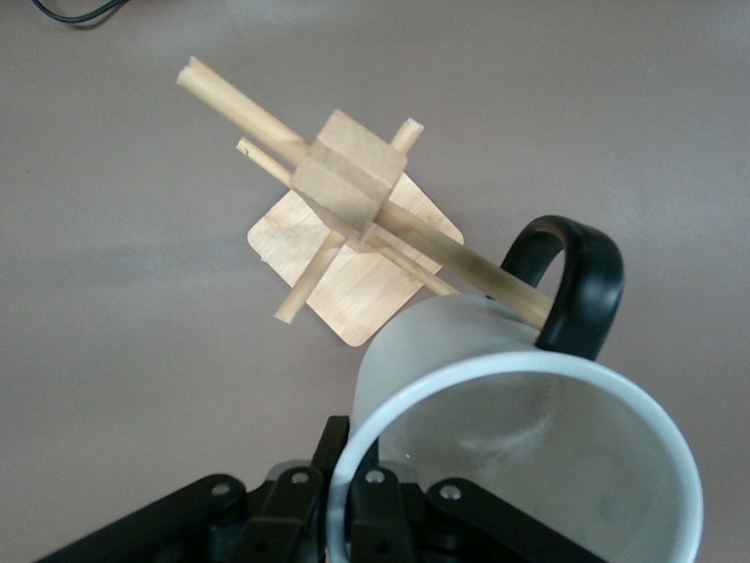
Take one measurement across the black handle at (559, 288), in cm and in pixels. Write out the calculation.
Actual size ≈ 3.5 cm
Edge pixels: (537, 347), (583, 225)
Size in the image = sqrt((583 - 537)^2 + (347 - 225)^2) = 130 px
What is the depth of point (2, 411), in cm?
45.8
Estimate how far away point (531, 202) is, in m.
0.468
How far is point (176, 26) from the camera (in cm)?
44.4
